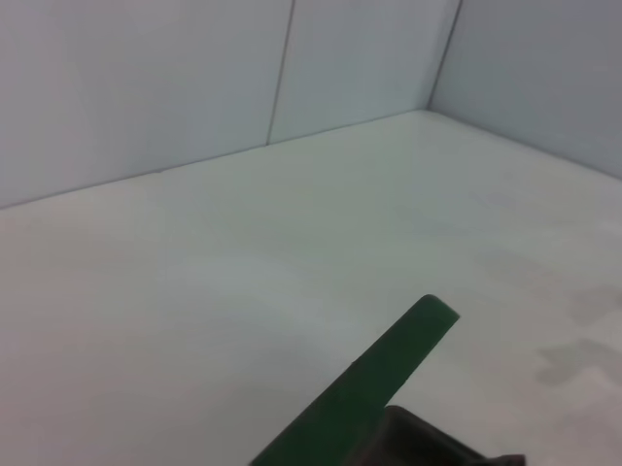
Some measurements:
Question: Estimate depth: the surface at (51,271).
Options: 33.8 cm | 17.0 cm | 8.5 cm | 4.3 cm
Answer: 33.8 cm

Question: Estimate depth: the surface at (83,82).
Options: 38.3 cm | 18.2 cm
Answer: 38.3 cm

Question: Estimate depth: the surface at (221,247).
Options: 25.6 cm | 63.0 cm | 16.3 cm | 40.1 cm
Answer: 40.1 cm

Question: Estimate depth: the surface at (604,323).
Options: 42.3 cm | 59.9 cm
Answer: 42.3 cm

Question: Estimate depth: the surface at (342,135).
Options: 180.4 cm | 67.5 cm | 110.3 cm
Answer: 67.5 cm

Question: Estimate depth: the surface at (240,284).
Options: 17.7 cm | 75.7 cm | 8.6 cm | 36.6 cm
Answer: 36.6 cm

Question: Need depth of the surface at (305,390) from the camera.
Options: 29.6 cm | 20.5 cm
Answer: 29.6 cm

